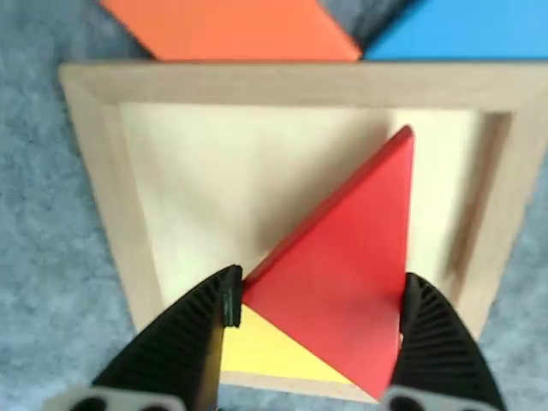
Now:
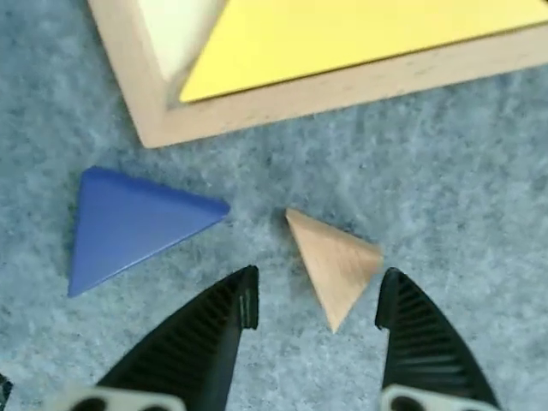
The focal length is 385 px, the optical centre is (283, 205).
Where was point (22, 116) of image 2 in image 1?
[82, 313]
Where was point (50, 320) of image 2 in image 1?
out of view
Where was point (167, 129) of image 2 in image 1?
hidden
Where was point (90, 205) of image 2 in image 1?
hidden
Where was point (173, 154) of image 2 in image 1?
hidden
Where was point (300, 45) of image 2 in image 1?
[286, 358]
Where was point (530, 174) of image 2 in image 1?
out of view
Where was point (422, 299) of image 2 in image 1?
on the gripper
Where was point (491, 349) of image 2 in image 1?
out of view
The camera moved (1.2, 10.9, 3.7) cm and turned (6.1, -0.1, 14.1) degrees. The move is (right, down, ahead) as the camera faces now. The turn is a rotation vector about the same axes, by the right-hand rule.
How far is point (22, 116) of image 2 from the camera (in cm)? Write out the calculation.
Match in image 1: (82, 313)
Lens distortion: small
Without the rotation = (82, 313) rotated by (-6.1, 0.1, -14.1) degrees = (113, 407)
Disparity in y = 407 - 116 = 291 px
Pixels from centre = 407 - 205 = 202 px
Depth = (focal length * move down - pixels from centre * move ahead) / disparity = (385 * 10.9 - 202 * 3.7) / 291 = (4196.5 - 747.4) / 291 = 3449.1 / 291 = 11.9 cm
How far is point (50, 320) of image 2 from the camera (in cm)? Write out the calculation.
Match in image 1: out of view, so can't triangulate
Depth by eye ~ 15.3 cm
